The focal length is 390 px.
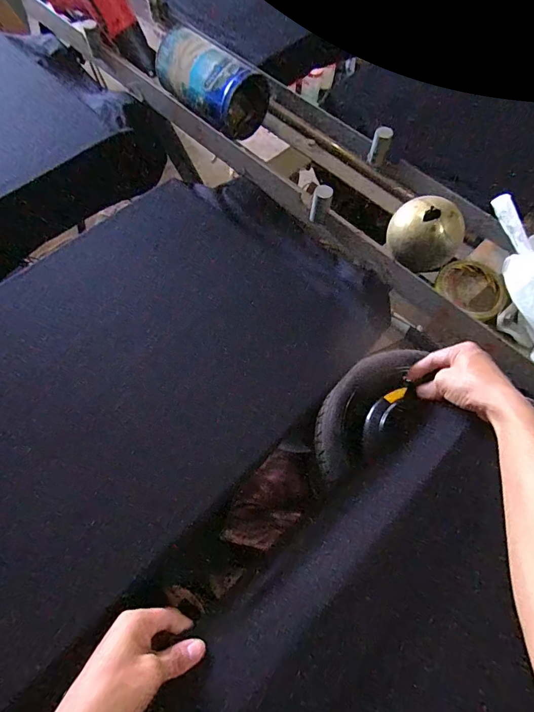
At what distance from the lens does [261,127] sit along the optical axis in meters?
0.701

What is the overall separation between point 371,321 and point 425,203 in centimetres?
16.6

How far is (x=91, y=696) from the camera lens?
30.5cm

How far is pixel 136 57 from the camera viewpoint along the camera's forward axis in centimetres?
79.8

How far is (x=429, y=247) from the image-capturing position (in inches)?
19.50

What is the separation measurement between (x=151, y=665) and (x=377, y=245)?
53.5cm

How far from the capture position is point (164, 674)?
0.336 metres

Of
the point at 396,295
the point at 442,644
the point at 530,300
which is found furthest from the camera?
the point at 396,295

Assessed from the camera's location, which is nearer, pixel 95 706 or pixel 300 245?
pixel 95 706

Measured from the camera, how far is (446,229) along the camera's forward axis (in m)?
0.487

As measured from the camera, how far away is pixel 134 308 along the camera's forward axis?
555 mm

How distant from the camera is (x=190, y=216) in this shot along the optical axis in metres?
0.613

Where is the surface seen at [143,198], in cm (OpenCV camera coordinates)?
(-19.5, -24.9, 61.4)

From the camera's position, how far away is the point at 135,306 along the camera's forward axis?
21.85 inches

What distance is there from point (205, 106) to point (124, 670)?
75.2cm

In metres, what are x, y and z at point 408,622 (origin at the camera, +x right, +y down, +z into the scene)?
(0.136, 0.257, 0.375)

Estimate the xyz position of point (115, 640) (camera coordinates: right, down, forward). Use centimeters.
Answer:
(-13.1, 24.7, 33.7)

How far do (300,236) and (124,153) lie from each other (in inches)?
16.81

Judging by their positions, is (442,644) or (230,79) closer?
(442,644)

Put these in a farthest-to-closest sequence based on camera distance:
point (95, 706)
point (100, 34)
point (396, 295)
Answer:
point (100, 34) → point (396, 295) → point (95, 706)

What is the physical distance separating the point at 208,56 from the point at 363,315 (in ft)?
1.649

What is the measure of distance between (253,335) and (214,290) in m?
0.091

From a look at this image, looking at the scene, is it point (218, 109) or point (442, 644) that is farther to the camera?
point (218, 109)
